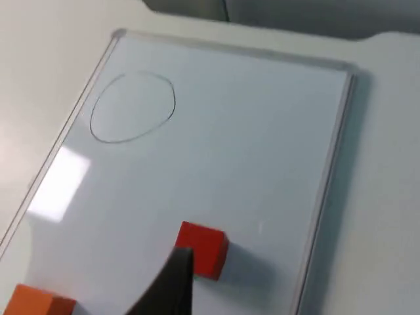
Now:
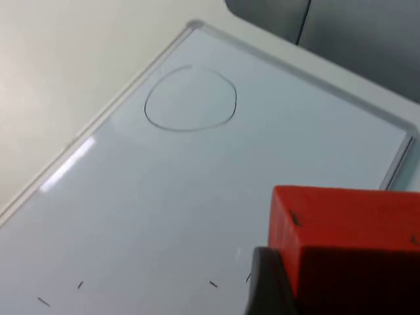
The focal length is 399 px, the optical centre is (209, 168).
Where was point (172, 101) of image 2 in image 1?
[114, 113]
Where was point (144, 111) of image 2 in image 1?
[91, 130]
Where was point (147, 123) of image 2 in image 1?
[95, 141]
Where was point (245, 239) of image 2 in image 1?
[208, 224]
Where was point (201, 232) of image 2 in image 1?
[166, 230]
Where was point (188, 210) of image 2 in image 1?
[149, 213]
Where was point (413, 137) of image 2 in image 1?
[354, 75]
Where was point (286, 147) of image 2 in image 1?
[231, 125]
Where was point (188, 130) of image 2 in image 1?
[135, 137]
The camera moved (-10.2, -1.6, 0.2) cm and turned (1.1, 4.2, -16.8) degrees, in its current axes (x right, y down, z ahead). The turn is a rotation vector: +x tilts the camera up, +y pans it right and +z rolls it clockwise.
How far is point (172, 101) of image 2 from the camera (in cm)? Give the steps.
Match in image 1: (114, 113)
Lens distortion: small
With the camera's turn undone = (114, 113) rotated by (-1.1, -4.2, 16.8) degrees = (103, 90)
Shift in x = 103 - 172 = -69 px
Pixels from centre = 103 - 209 = -106 px
Depth = (focal length · move right - pixels from centre · move ahead) / shift = (399 · (-10.2) - (-106) · 0.2) / (-69) = (-4069.8 - (-21.2)) / (-69) = -4048.6 / (-69) = 58.7 cm
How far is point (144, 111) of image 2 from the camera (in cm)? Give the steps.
Match in image 1: (91, 130)
Lens distortion: small
With the camera's turn undone = (91, 130) rotated by (-1.1, -4.2, 16.8) degrees = (75, 99)
Shift in x = 75 - 144 = -69 px
Pixels from centre = 75 - 209 = -134 px
Depth = (focal length · move right - pixels from centre · move ahead) / shift = (399 · (-10.2) - (-134) · 0.2) / (-69) = (-4069.8 - (-26.8)) / (-69) = -4043 / (-69) = 58.6 cm
